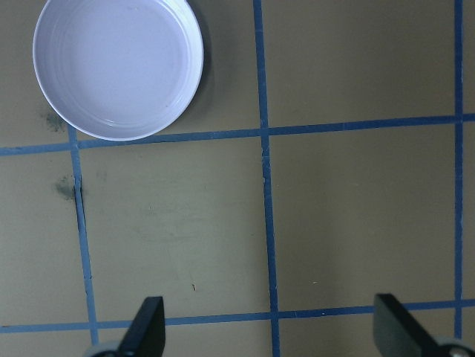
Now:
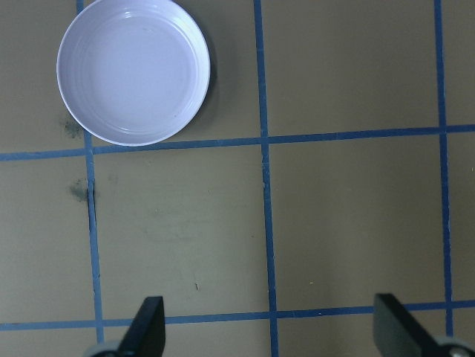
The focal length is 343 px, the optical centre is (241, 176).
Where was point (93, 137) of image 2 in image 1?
[77, 131]
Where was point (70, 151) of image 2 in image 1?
[54, 145]
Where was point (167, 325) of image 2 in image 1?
[167, 326]
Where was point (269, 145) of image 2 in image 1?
[270, 137]
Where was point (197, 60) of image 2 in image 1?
[189, 43]
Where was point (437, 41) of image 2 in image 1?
[456, 19]
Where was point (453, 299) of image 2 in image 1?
[463, 297]
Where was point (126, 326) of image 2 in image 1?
[122, 328]
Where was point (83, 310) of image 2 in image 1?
[76, 312]
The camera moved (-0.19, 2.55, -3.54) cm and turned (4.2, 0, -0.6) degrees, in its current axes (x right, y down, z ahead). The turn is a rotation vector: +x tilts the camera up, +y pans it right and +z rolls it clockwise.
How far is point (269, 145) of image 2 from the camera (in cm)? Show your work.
Same point in image 1: (270, 137)
Lens distortion: small
With the camera's turn undone = (270, 137) rotated by (-4.2, 0, 0.6) degrees = (270, 163)
Parallax in y = 163 - 145 = 18 px
Pixels from centre = 163 - 176 = -13 px
Depth = (focal length * move down - pixels from centre * move ahead) / parallax = (343 * 2.55 - (-13) * (-3.54)) / 18 = (874.65 - 46.02) / 18 = 828.63 / 18 = 46.0 cm
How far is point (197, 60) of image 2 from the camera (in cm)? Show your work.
Same point in image 1: (189, 43)
Lens distortion: small
With the camera's turn undone = (189, 43) rotated by (-4.2, 0, 0.6) degrees = (192, 71)
Parallax in y = 71 - 60 = 11 px
Pixels from centre = 71 - 176 = -105 px
Depth = (focal length * move down - pixels from centre * move ahead) / parallax = (343 * 2.55 - (-105) * (-3.54)) / 11 = (874.65 - 371.7) / 11 = 502.95 / 11 = 45.7 cm
